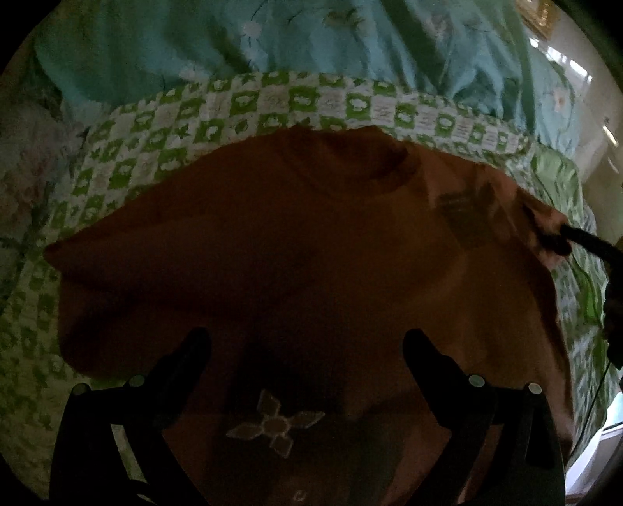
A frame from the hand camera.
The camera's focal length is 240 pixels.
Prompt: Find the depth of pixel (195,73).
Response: The camera is 32.1cm from pixel (195,73).

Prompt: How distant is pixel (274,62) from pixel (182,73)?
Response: I'd say 18.6cm.

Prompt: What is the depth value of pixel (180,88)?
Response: About 33.7cm from the camera.

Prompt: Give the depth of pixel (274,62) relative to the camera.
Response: Around 32.7cm.

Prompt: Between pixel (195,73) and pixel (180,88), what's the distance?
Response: About 4.5cm.

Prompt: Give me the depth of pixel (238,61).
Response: 31.7cm or so.

